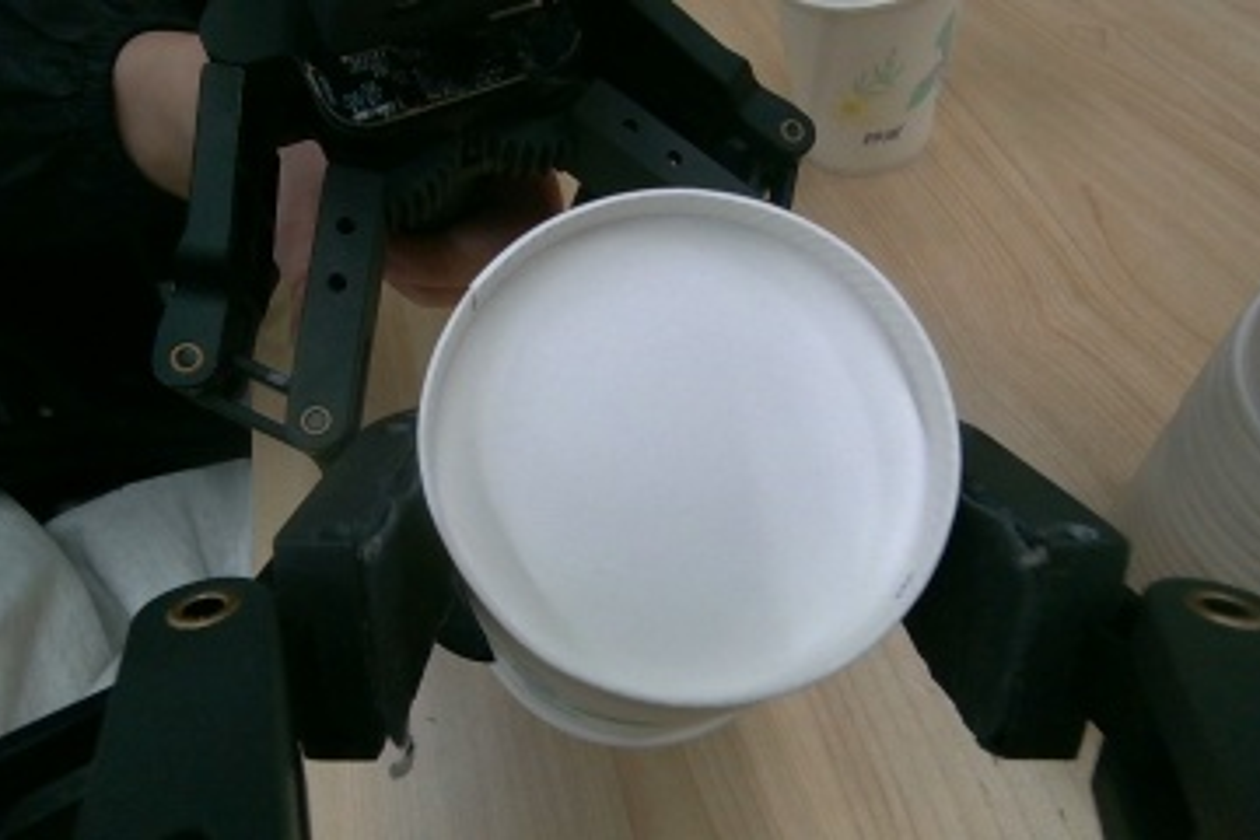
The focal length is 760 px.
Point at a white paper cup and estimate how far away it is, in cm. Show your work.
Position in the image: (687, 435)
Opposite edges: (591, 203), (786, 690)
Apparent span = sqrt((786 - 591)^2 + (690 - 203)^2) = 525 px
True span ≈ 5.3 cm
Depth = focal length * true span / apparent span = 760 * 5.3 / 525 = 7.7 cm
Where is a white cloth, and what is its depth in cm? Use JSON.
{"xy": [1, 596], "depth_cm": 26.8}
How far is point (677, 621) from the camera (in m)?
0.073
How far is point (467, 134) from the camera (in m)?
0.145
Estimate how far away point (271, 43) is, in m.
0.131
